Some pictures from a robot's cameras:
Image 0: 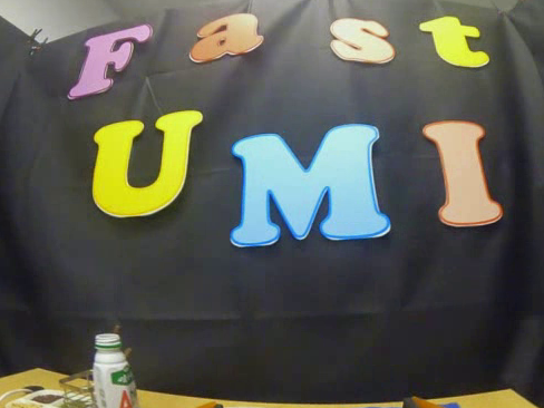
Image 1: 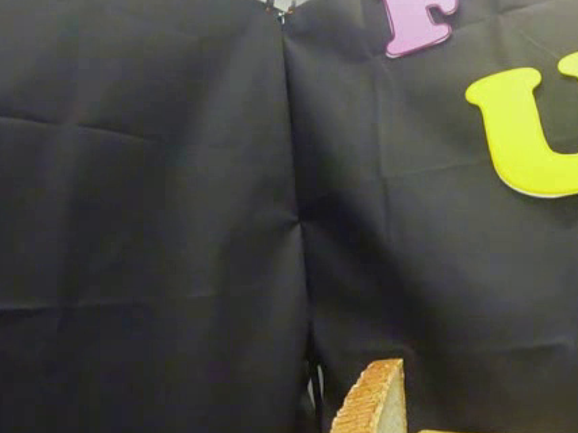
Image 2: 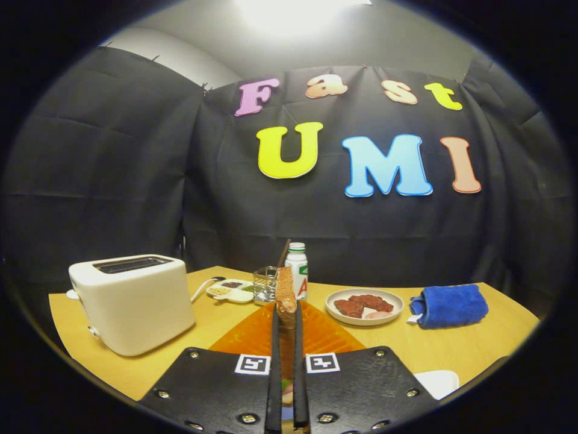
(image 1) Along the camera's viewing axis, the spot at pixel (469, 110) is 84.2 cm out.
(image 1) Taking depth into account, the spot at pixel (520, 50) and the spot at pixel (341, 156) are 50.6 cm apart.
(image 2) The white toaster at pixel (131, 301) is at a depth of 18.7 cm.
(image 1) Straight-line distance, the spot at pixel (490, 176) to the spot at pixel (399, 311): 36.5 cm.
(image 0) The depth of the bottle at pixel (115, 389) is 42.2 cm.
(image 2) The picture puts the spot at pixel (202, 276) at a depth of 69.3 cm.
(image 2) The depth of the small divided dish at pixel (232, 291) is 53.5 cm.
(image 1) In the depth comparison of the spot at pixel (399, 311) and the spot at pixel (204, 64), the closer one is the spot at pixel (399, 311).
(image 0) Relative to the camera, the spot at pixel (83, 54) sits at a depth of 113.8 cm.
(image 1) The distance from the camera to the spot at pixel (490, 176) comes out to 77.8 cm.
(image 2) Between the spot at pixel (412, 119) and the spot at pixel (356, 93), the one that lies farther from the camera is the spot at pixel (356, 93).
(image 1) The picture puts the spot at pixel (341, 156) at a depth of 106.5 cm.
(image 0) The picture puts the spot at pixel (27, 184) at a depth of 97.8 cm.
